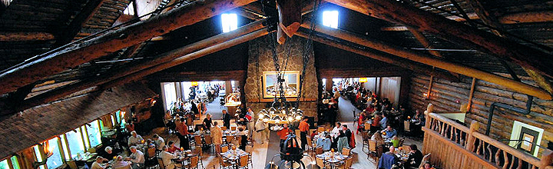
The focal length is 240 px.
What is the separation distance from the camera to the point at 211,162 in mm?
9297

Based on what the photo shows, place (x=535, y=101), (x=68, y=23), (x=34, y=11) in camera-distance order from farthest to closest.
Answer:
(x=535, y=101) > (x=68, y=23) > (x=34, y=11)

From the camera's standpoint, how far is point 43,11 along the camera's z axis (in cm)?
421

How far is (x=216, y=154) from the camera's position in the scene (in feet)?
32.7

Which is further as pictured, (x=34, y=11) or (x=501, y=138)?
(x=501, y=138)

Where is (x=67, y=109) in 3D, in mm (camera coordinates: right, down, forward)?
(-6544, 783, 7680)

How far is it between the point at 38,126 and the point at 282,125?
8001mm

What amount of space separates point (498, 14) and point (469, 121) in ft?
20.2

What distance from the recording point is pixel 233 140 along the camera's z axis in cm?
1112

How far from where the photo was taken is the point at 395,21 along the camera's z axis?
13.2 feet

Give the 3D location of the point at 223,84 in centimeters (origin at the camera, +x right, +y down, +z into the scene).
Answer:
(-497, -4, 2277)

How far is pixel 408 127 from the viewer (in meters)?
11.2

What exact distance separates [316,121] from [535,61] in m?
9.66

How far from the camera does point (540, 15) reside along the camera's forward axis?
4.45m

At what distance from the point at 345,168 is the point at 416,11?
5.53 metres

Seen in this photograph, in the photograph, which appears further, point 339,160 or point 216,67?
point 216,67

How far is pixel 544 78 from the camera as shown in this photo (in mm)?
5805

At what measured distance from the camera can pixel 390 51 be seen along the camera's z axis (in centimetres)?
784

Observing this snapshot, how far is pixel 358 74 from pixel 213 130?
7891mm

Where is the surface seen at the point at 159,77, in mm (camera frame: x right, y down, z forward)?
(-6143, -383, 12836)

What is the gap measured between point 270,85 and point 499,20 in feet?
32.1

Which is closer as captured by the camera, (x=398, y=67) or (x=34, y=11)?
(x=34, y=11)

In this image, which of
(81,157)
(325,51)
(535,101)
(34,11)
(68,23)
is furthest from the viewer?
(325,51)
